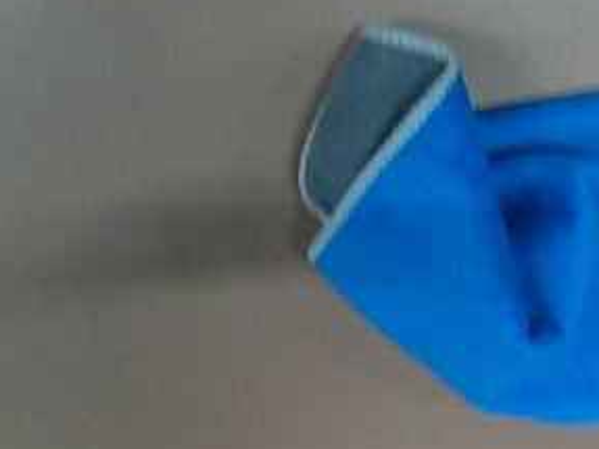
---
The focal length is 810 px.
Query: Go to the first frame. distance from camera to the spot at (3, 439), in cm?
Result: 42.5cm
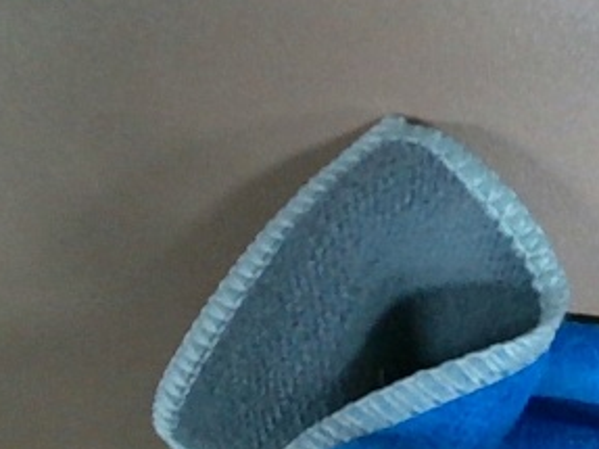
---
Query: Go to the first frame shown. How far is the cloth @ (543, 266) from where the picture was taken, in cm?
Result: 30.9cm
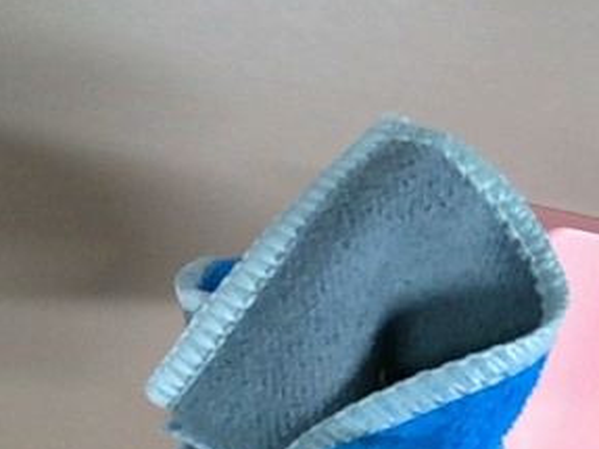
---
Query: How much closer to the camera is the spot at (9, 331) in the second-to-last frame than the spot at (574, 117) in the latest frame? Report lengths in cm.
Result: 34.7cm
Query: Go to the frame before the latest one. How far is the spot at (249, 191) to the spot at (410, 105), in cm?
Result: 3.5cm
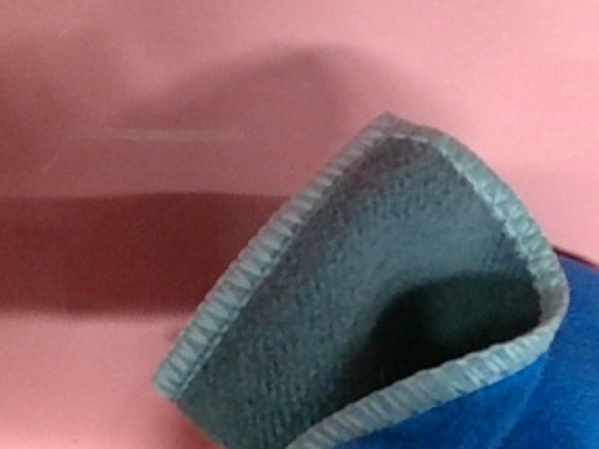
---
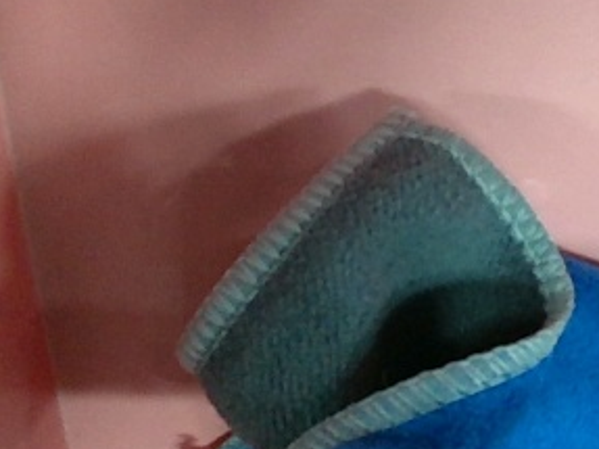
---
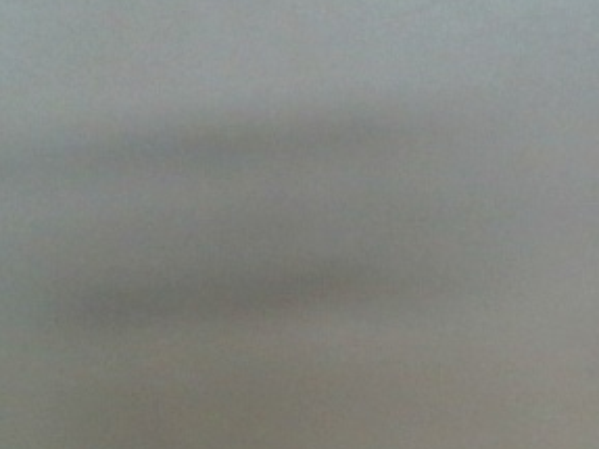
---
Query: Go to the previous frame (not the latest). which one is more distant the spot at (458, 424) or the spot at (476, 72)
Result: the spot at (476, 72)
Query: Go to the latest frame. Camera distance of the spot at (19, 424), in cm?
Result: 66.4cm
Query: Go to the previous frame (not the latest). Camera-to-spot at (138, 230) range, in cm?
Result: 18.4cm
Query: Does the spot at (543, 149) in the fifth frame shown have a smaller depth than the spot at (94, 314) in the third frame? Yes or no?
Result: yes
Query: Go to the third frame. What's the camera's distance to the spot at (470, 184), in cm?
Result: 14.0cm
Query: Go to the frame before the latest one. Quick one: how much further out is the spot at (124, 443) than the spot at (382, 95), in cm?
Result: 5.6cm
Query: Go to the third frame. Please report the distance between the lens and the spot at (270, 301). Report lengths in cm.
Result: 14.9cm
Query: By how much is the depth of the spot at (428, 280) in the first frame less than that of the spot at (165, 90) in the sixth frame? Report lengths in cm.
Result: 25.7cm
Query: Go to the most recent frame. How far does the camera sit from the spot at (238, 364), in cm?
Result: 62.2cm
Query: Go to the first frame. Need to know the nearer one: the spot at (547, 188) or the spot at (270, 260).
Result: the spot at (547, 188)
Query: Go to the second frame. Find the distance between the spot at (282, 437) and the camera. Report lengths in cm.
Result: 14.9cm
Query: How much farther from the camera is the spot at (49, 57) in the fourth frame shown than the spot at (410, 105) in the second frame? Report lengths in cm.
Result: 5.4cm
